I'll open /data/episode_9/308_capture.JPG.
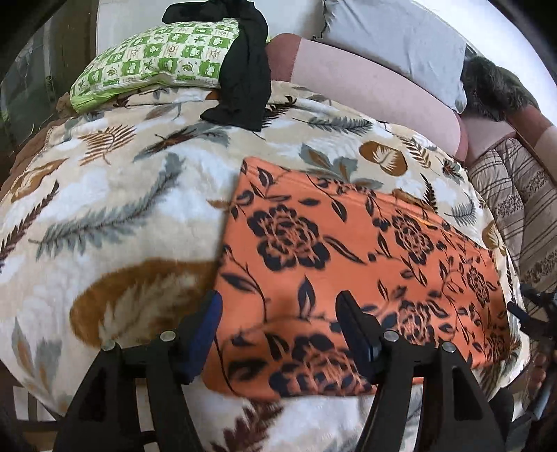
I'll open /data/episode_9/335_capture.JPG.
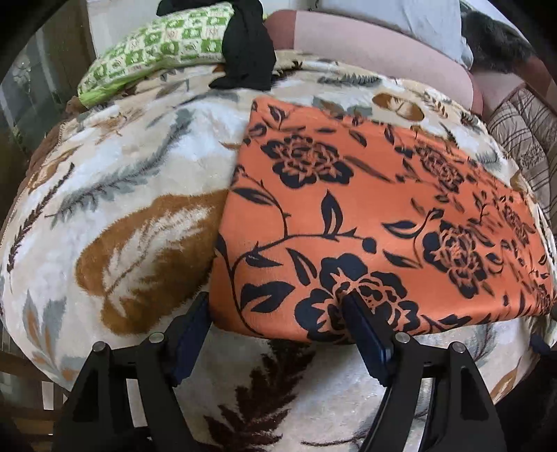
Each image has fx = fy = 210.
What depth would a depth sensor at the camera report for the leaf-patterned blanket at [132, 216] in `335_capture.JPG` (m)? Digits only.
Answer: 0.161
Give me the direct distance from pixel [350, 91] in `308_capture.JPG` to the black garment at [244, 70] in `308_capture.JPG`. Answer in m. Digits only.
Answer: 0.305
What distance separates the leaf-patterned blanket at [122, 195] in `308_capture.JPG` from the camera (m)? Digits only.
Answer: 0.209
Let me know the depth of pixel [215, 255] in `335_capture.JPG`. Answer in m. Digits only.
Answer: 0.121
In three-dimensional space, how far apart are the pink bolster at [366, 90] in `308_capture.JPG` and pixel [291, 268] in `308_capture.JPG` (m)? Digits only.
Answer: 0.581
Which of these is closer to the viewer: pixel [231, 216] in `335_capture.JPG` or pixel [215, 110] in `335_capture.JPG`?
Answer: pixel [231, 216] in `335_capture.JPG`
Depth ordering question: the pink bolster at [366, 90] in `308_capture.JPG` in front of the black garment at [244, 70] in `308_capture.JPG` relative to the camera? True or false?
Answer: false
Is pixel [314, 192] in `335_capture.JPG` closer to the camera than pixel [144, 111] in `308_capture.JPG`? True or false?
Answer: true
